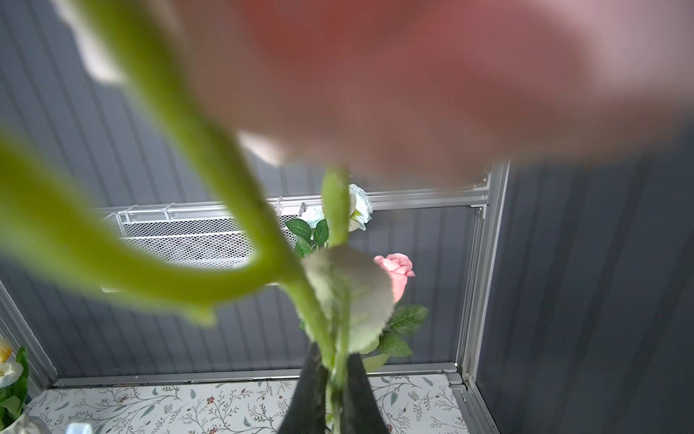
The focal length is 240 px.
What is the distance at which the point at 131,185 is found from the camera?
0.51 meters

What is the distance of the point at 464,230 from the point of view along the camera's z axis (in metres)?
0.54

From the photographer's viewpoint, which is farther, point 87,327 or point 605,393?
point 87,327

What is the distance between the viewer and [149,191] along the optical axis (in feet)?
1.68

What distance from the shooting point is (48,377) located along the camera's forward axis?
0.69m

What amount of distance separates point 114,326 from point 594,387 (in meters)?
0.98

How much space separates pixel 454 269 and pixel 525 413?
0.863 feet

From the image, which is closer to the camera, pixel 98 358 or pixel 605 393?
pixel 605 393

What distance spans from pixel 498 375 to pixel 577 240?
352mm

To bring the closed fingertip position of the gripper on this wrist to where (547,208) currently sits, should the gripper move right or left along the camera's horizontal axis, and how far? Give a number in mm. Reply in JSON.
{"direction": "right", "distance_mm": 328}

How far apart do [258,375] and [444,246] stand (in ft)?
1.93

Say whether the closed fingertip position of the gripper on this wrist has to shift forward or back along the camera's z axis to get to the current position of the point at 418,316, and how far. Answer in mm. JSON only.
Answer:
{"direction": "forward", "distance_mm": 225}

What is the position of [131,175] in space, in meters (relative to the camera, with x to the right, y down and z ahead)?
(-0.424, -0.071, 0.502)

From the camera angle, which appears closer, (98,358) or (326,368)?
(326,368)

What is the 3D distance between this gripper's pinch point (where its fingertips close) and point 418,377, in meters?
0.68

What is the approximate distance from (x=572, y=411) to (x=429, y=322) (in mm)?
297

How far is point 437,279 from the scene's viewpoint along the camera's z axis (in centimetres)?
58.7

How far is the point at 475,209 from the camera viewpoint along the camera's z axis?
20.44 inches

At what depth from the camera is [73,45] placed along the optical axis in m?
0.43

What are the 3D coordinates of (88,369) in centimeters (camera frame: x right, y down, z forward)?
(-70.9, 41.8, 69.4)

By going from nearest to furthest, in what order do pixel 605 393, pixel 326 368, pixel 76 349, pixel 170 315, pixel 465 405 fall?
1. pixel 326 368
2. pixel 605 393
3. pixel 465 405
4. pixel 170 315
5. pixel 76 349

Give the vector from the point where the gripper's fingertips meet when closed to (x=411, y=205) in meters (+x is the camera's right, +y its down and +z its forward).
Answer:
(0.155, -0.066, 0.411)

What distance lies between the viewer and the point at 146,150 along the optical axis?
48.6cm

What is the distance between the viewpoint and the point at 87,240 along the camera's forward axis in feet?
0.11

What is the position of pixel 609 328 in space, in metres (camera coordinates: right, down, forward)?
(0.329, 0.130, 0.293)

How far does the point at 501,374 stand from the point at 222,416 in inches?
25.08

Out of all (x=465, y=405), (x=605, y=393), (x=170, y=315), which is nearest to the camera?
(x=605, y=393)
